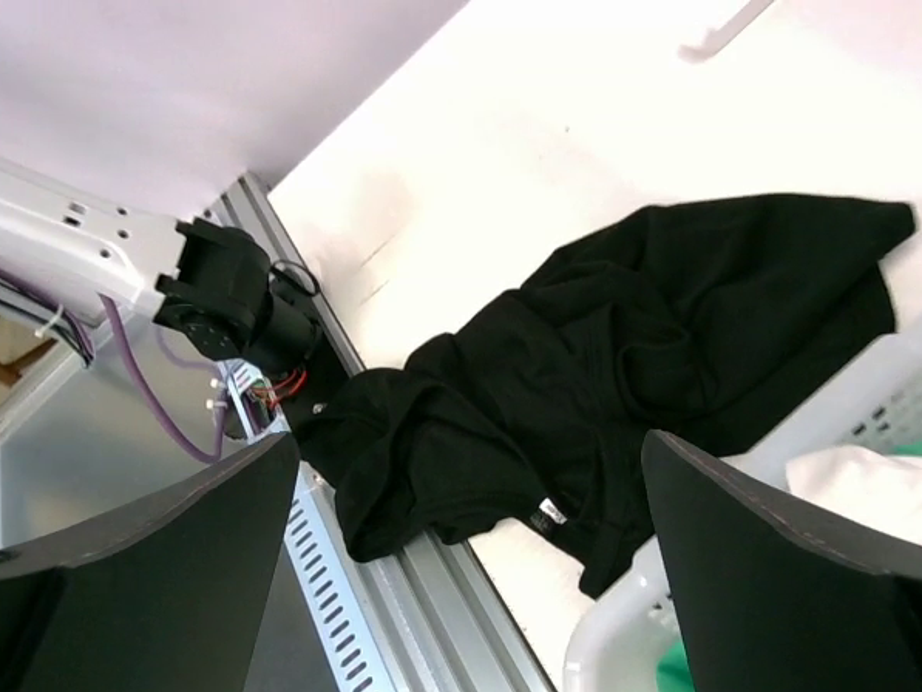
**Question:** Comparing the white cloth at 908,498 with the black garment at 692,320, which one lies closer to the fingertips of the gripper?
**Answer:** the white cloth

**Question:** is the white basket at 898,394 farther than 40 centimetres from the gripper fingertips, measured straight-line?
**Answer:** no

